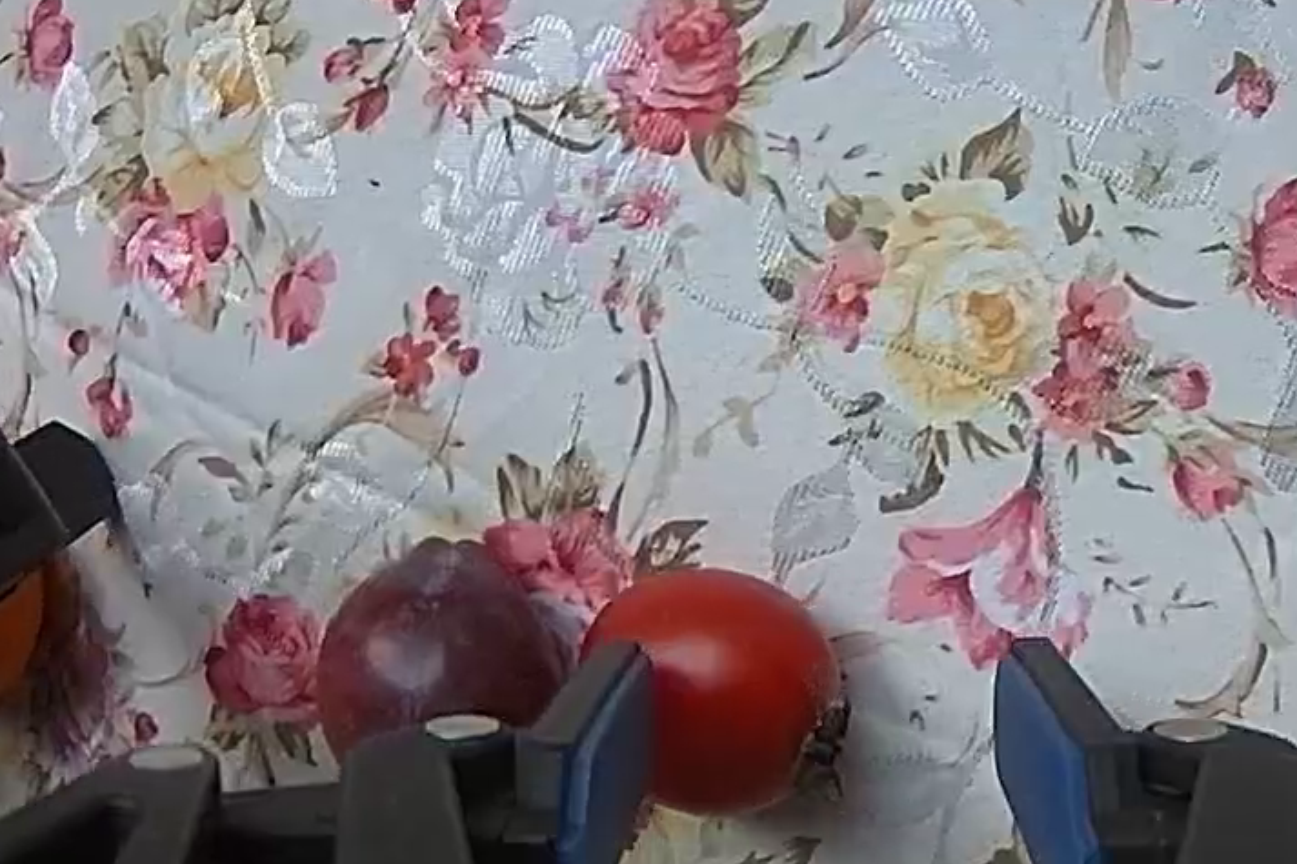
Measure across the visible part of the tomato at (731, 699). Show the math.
True size ≈ 3.2 cm
Endpoints: (666, 569), (781, 797)
Apparent size = sqrt((781 - 666)^2 + (797 - 569)^2) = 255 px
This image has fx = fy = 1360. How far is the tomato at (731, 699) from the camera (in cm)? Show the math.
Depth = focal length * true size / apparent size = 1360 * 3.2 / 255 = 17.1 cm
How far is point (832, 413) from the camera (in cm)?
18.5
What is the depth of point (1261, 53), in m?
0.176
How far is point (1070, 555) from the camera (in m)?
0.181
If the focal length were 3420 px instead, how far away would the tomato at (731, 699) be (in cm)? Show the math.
Depth = focal length * true size / apparent size = 3420 * 3.2 / 255 = 42.9 cm
